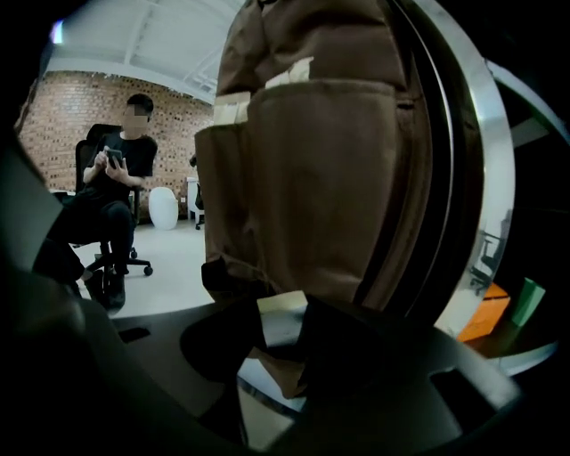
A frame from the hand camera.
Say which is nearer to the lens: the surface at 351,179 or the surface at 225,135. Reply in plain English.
Looking at the surface at 351,179 and the surface at 225,135, what sits nearer the lens is the surface at 351,179.
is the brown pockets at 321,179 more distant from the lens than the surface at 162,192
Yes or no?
No
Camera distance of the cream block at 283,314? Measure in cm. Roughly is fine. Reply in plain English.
The distance from the camera to the cream block at 283,314 comes out to 8cm.
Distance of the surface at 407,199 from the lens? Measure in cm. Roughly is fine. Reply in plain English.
The surface at 407,199 sits 6cm from the camera.
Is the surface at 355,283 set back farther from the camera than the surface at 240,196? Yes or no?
No
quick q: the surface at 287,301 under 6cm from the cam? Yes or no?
No
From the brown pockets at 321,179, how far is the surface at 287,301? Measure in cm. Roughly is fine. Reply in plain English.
Going straight from the brown pockets at 321,179 to the surface at 287,301 covers 8cm.
